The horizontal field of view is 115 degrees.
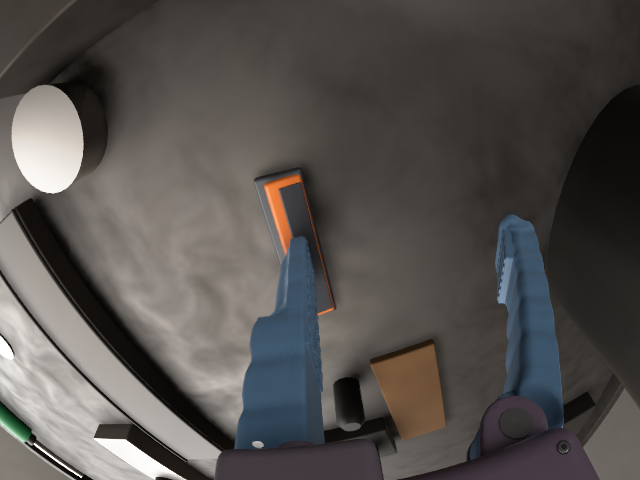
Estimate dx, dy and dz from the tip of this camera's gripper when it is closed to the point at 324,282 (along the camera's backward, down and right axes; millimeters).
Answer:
(-11, 16, 8)

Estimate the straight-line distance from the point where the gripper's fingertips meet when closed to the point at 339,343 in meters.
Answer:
0.094

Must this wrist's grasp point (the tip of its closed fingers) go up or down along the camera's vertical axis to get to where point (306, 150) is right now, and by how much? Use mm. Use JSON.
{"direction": "up", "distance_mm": 65}

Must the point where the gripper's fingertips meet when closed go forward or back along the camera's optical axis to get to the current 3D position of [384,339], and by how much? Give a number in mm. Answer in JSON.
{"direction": "forward", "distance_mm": 55}

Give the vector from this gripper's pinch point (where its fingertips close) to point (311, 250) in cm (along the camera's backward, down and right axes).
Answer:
(0.2, -0.6, 0.0)

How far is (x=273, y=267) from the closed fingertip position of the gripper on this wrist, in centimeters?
3.2

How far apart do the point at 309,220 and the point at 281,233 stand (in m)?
0.019

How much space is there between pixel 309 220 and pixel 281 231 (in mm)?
18

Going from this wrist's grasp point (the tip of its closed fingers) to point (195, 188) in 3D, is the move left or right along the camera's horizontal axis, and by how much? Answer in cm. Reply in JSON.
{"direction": "left", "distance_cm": 7.3}

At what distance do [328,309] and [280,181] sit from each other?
9.9 cm

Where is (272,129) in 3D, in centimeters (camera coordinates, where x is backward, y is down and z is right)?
(-17.5, -6.4, -2.7)

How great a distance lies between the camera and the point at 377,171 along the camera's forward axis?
0.624ft

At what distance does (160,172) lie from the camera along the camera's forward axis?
0.599ft

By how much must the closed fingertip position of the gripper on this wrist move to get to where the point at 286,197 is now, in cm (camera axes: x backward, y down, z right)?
(2.1, -3.7, -1.4)

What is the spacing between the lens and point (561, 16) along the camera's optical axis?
0.137m

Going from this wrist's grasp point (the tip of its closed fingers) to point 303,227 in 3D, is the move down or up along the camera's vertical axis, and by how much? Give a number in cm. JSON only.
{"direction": "up", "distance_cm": 2.0}

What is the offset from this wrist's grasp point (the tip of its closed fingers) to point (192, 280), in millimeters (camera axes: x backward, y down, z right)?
(-18, 17, -89)

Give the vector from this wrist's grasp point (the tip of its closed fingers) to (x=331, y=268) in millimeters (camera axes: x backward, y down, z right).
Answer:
(-18, 7, 13)

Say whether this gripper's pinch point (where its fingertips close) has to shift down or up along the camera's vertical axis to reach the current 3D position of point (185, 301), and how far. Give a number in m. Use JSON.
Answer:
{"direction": "down", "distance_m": 0.035}

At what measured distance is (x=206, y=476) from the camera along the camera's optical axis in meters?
0.407
